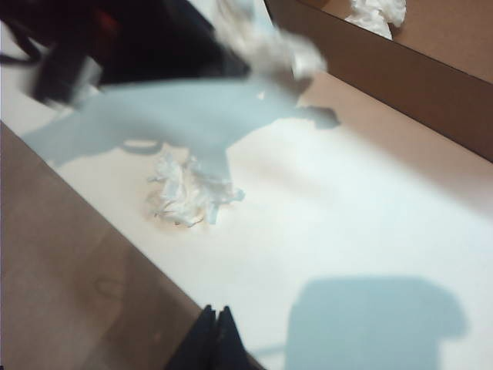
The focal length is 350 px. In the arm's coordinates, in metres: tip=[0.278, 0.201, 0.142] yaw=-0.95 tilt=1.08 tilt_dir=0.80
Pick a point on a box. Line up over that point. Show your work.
Box: pixel (432, 73)
Spot straight below the gripper: (306, 351)
Offset right in the picture ≈ 0.086 m
Offset up in the picture ≈ 0.127 m
Picture right, in the arm's axes = (cos(yaw), sin(yaw)) = (cos(-0.95), sin(-0.95)) = (0.582, -0.813)
Picture up, in the arm's axes = (-sin(yaw), cos(yaw)) = (0.813, 0.582)
Move = offset right × picture right + offset up × picture up = 0.086 × (0.582, -0.813) + 0.127 × (0.813, 0.582) = (0.153, 0.004) m
Target = tip + move = (0.278, 0.201) + (0.153, 0.004) = (0.431, 0.205) m
Distance to move = √(0.153² + 0.004²) = 0.153 m
Already lined up (within 0.02 m)? 0.153 ≥ 0.02, so no
